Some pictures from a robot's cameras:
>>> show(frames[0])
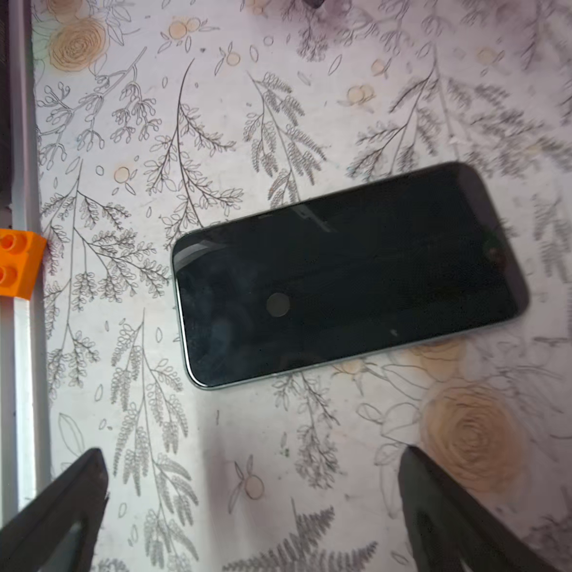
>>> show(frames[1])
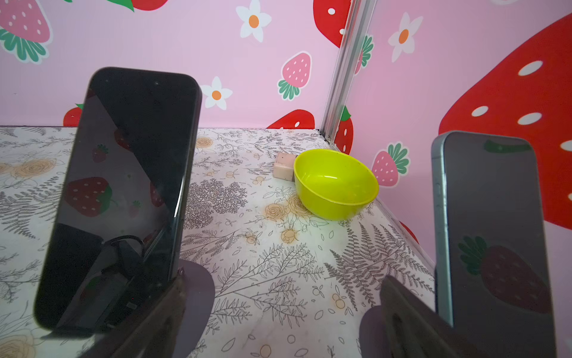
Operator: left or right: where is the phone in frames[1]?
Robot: left
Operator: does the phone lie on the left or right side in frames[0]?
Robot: right
